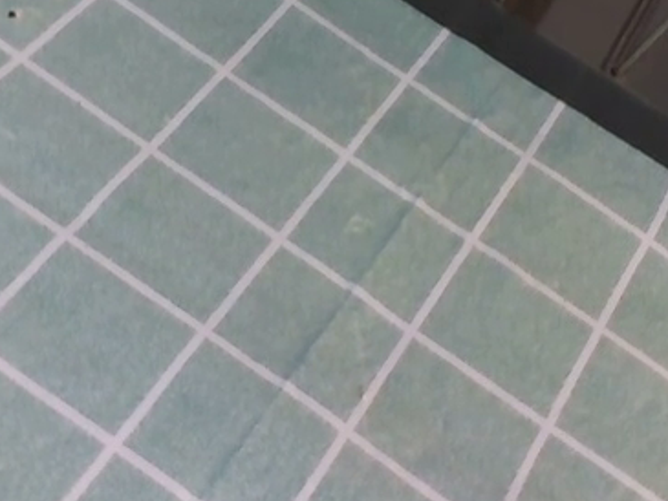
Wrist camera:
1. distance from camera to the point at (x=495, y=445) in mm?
321 mm
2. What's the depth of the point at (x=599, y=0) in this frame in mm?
420 mm
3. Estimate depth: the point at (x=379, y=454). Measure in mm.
309 mm
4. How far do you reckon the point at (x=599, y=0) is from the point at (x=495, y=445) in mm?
189 mm
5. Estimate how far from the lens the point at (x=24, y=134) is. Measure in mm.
324 mm
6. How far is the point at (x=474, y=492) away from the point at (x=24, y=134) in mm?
165 mm
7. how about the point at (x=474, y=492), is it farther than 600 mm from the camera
no
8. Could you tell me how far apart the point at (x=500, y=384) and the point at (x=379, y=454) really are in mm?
45 mm
